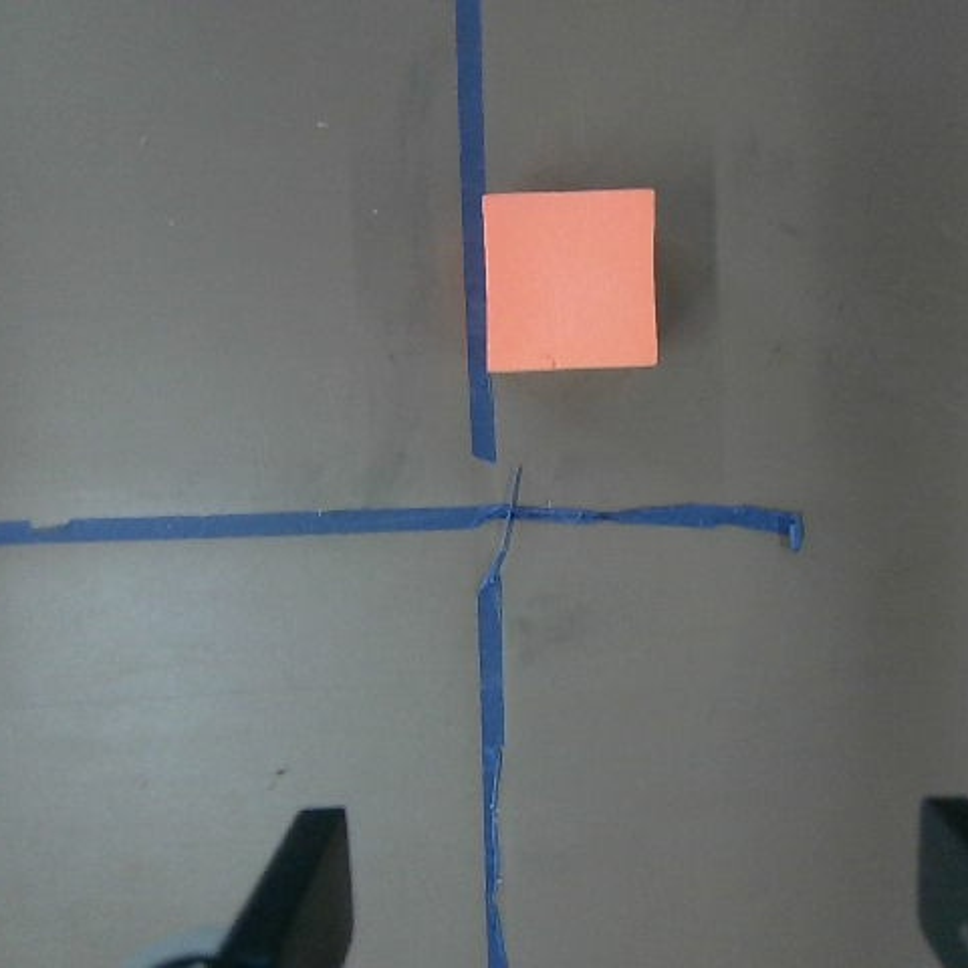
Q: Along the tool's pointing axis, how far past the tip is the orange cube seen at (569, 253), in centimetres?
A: Roughly 17.8 cm.
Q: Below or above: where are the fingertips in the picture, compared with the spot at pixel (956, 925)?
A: Above.
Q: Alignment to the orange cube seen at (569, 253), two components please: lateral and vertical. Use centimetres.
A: 1.0 cm left, then 12.1 cm up.
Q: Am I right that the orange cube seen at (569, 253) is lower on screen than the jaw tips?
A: No.
